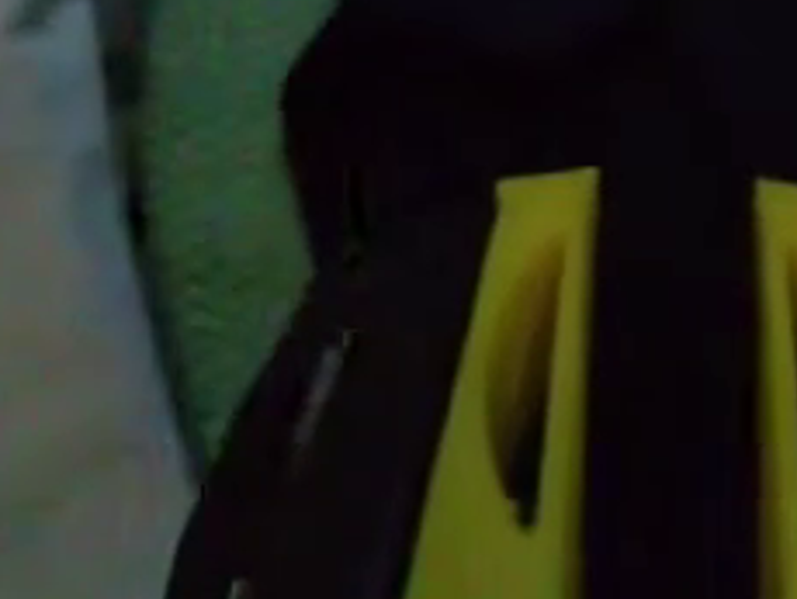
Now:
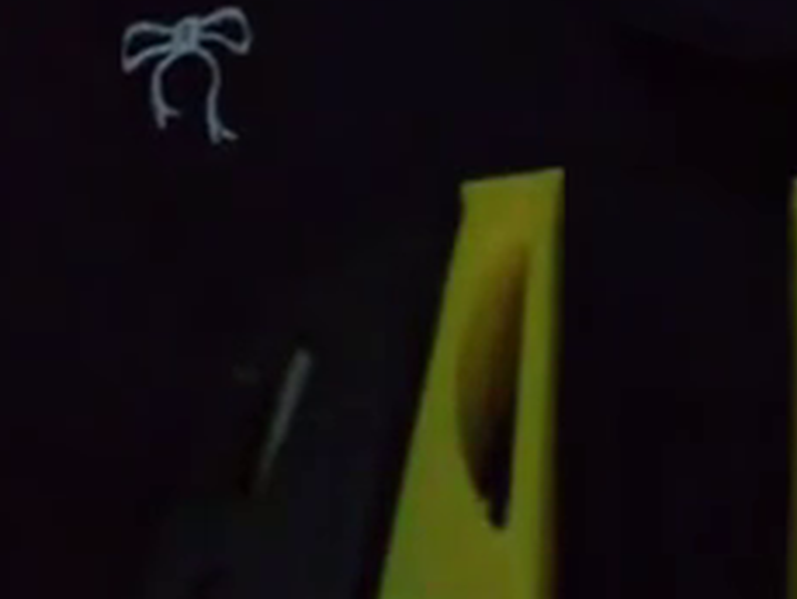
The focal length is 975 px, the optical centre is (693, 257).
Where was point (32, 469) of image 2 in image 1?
out of view
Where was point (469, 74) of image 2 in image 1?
out of view
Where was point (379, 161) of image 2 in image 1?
out of view
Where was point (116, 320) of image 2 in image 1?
out of view
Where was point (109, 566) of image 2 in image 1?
out of view
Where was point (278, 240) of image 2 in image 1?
out of view
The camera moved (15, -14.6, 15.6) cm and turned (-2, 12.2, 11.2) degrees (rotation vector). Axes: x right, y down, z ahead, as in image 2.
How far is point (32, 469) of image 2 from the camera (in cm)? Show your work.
Same point in image 1: out of view, so can't triangulate
Estimated depth: about 22.1 cm
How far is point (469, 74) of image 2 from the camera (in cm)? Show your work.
Same point in image 1: out of view, so can't triangulate
Estimated depth: about 31.3 cm
